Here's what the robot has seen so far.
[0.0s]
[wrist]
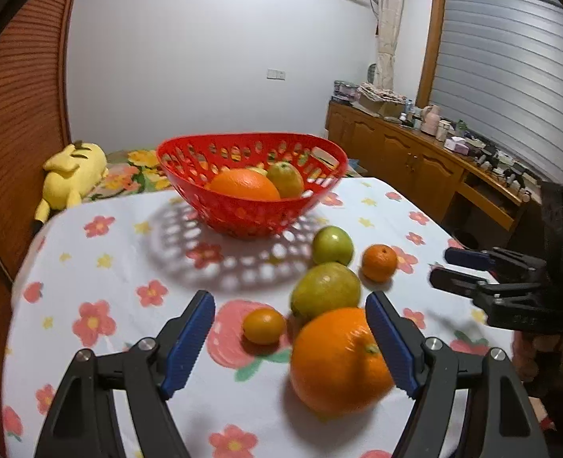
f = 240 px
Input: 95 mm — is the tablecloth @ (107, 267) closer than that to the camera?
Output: No
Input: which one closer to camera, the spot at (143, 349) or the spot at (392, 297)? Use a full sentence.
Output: Between the spot at (392, 297) and the spot at (143, 349), the nearer to the camera turns out to be the spot at (143, 349).
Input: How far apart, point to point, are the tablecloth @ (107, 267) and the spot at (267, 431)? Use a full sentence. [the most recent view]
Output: distance from the tablecloth @ (107, 267) to the spot at (267, 431) is roughly 243 mm
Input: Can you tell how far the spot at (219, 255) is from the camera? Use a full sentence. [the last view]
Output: The camera sees the spot at (219, 255) at a depth of 282 mm.
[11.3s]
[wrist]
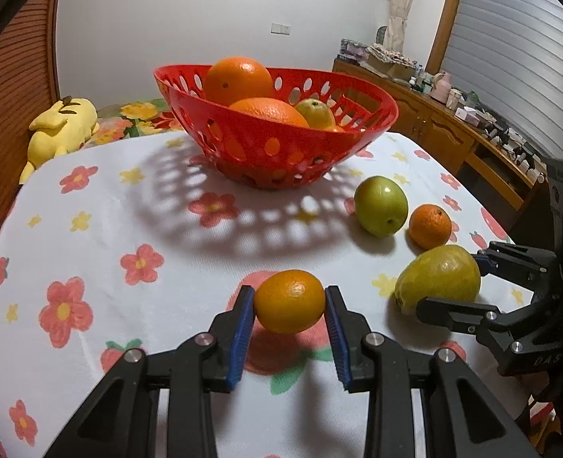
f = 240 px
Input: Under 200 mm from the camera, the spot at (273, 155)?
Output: Yes
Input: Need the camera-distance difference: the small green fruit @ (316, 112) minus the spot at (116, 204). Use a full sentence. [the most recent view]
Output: Along the optical axis, the small green fruit @ (316, 112) is offset behind the spot at (116, 204) by 42 mm.
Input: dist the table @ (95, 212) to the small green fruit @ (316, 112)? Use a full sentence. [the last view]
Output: The small green fruit @ (316, 112) lies at a distance from the table @ (95, 212) of about 241 mm.
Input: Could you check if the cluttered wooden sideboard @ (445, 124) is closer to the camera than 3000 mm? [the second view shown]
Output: Yes
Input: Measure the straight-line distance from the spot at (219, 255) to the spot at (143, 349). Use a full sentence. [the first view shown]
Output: From the spot at (219, 255) to the spot at (143, 349) it is 215 mm.
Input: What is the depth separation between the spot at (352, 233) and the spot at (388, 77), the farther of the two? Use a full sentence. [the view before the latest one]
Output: Taking the spot at (352, 233) as the reference, the spot at (388, 77) is farther away by 1398 mm.
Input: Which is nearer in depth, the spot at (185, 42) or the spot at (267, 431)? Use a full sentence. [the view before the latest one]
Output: Between the spot at (185, 42) and the spot at (267, 431), the one closer to the camera is the spot at (267, 431).
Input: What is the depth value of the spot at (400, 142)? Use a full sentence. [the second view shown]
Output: From where the picture was taken, the spot at (400, 142) is about 410 mm away.
